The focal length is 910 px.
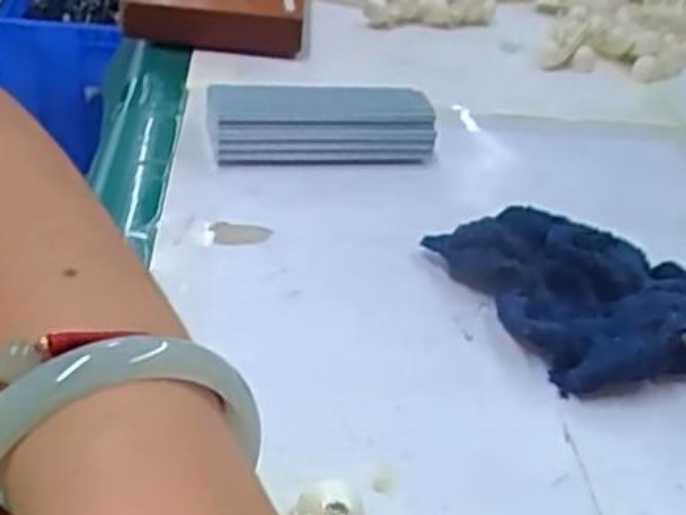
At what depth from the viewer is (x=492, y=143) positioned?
53.8 cm

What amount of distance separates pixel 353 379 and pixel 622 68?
0.42m

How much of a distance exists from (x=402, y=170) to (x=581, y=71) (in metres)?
0.24

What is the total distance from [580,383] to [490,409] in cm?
3.6

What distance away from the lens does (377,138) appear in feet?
1.58

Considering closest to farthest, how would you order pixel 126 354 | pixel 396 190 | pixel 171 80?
1. pixel 126 354
2. pixel 396 190
3. pixel 171 80

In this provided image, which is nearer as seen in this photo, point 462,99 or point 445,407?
point 445,407

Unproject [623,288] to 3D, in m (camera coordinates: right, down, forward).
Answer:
(0.121, 0.013, 0.383)

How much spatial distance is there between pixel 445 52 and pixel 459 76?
0.144 ft

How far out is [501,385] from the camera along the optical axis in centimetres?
34.6

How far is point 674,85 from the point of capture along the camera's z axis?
66.0 cm

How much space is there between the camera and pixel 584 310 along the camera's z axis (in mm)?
377

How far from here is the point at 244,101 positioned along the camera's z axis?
480 millimetres

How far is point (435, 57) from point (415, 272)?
11.92 inches

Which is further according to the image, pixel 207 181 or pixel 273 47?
pixel 273 47

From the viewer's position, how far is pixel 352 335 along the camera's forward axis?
367 mm

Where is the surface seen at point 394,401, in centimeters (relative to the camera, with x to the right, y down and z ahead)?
(1.9, 5.3, 33.7)

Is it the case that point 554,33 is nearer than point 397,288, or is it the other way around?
point 397,288

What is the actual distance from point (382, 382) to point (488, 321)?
6.0 centimetres

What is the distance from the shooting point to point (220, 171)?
0.46 meters

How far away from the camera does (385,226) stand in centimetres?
43.7

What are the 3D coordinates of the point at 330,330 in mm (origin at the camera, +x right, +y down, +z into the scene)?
(-5, 30, 368)

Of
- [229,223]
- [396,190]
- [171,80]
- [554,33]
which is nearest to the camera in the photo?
[229,223]
